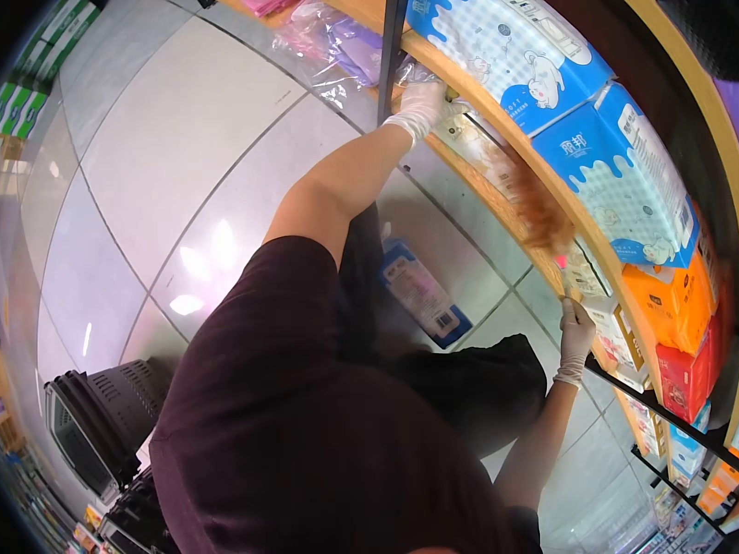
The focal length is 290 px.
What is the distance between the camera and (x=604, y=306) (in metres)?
0.509

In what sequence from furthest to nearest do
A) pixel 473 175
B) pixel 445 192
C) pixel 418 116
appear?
pixel 445 192 > pixel 473 175 > pixel 418 116

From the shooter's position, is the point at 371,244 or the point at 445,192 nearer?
the point at 371,244

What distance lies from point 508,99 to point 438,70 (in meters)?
0.112

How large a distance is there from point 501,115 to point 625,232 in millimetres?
246

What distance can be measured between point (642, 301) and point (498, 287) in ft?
1.385

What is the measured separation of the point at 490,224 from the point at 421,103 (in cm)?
43.9

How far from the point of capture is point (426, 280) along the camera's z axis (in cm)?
58.5

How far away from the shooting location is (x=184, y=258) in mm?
709

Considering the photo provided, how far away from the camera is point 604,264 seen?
13.73 inches

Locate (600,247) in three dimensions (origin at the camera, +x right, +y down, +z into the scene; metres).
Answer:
(0.367, -0.050, 0.341)

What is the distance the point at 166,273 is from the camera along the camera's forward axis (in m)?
0.721

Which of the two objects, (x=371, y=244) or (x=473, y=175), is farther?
(x=473, y=175)

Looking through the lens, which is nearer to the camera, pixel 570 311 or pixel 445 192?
pixel 570 311

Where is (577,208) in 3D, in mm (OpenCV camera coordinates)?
(311, -107, 335)

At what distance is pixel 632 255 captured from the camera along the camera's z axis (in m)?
0.298

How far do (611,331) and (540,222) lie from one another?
441 millimetres

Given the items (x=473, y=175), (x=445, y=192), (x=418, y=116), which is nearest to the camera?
(x=418, y=116)

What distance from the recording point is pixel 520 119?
30.3 cm

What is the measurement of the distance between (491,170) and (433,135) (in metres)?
0.148

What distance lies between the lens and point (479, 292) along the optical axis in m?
0.731

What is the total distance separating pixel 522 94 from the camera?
26.2 cm

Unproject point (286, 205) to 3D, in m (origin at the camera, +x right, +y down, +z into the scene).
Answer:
(-0.079, -0.067, 0.255)
